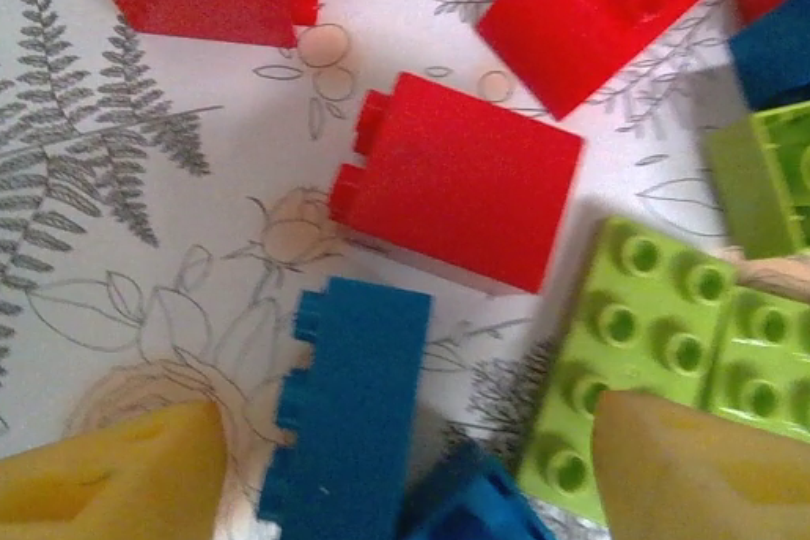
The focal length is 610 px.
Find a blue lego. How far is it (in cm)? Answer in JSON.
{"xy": [334, 488], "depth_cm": 10.3}
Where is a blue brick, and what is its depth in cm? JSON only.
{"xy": [471, 528], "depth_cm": 11.7}
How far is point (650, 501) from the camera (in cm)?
7.4
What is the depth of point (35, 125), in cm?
13.9
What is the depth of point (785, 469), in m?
0.069
